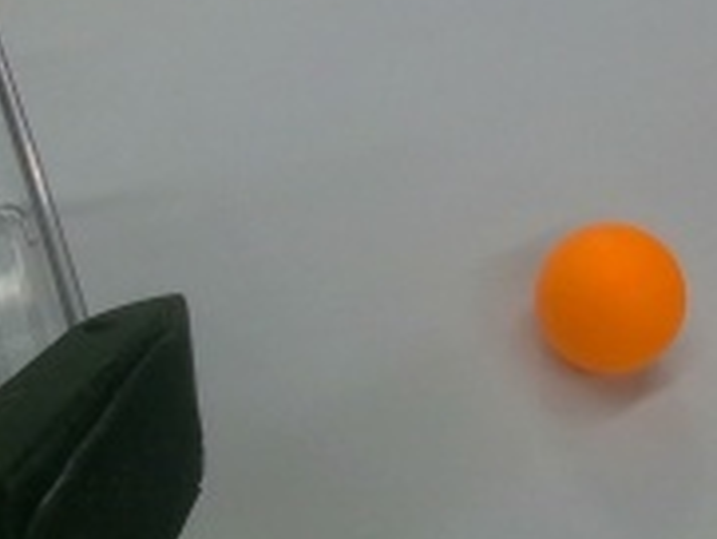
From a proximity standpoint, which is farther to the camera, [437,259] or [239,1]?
[239,1]

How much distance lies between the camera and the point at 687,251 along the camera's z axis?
260 millimetres

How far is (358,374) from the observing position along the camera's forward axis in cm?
22.3

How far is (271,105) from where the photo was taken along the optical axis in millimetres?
279

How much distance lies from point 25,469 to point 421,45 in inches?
10.25

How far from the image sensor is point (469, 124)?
28.4 cm

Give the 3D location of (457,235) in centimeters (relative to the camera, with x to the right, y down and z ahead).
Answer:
(3.0, -1.0, 25.4)

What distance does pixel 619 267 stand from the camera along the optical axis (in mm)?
208

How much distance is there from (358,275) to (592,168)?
0.092 meters

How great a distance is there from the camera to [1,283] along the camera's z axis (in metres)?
0.230

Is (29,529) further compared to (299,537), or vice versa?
(299,537)

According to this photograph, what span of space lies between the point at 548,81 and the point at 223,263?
5.43 inches

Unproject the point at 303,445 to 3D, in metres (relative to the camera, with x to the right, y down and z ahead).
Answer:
(-0.013, 0.042, 0.209)

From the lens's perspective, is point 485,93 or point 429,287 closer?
point 429,287

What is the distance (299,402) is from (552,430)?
65 millimetres

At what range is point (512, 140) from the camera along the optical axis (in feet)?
0.925

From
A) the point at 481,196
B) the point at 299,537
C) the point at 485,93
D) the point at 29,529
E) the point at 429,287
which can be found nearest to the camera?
the point at 29,529

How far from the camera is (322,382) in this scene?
0.722 ft

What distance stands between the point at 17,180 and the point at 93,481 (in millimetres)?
192

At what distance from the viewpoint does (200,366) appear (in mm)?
220

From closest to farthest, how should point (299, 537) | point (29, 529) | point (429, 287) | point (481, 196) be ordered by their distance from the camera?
point (29, 529)
point (299, 537)
point (429, 287)
point (481, 196)

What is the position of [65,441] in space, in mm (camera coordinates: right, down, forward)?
(-24, 14, 73)

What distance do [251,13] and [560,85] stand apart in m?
0.111
